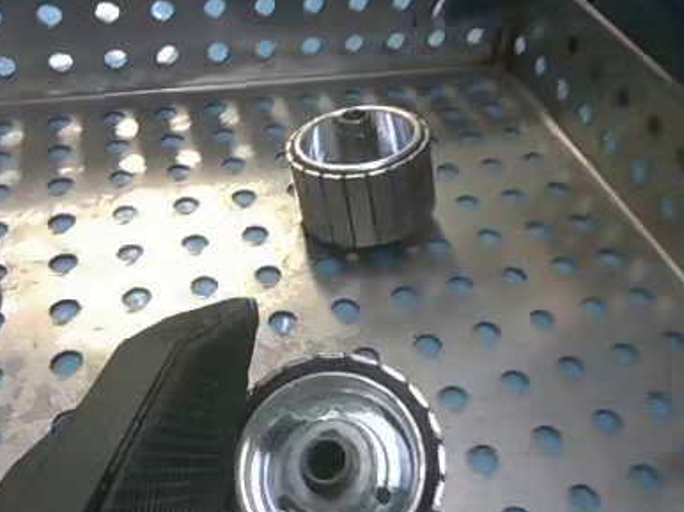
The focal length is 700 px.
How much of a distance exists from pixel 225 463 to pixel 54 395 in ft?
0.229

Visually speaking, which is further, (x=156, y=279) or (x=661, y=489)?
(x=156, y=279)

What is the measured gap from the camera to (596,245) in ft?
0.599

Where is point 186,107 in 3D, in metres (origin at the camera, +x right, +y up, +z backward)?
(-0.046, 0.045, -0.213)

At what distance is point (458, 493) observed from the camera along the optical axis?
129mm

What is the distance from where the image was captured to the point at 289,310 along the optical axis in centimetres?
16.1

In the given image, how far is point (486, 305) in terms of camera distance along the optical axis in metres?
0.165

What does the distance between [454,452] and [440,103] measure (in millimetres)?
128

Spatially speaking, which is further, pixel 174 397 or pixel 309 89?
pixel 309 89

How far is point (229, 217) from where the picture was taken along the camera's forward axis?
18.2 cm

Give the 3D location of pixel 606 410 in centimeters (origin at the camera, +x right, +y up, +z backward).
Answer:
(5.7, -3.3, -14.4)

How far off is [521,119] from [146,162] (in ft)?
0.386

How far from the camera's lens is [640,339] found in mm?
159

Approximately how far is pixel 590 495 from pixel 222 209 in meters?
0.112

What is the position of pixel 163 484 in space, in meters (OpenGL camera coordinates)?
(-0.018, -0.023, -0.071)

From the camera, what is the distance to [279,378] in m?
0.120

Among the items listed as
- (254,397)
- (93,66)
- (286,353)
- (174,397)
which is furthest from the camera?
(93,66)

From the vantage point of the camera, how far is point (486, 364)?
0.497 ft

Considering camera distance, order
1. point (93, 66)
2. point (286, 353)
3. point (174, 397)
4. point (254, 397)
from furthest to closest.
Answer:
point (93, 66) > point (286, 353) > point (254, 397) > point (174, 397)

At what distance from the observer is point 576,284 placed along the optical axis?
0.171 metres

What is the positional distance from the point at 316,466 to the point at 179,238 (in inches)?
3.19

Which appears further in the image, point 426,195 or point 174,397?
point 426,195
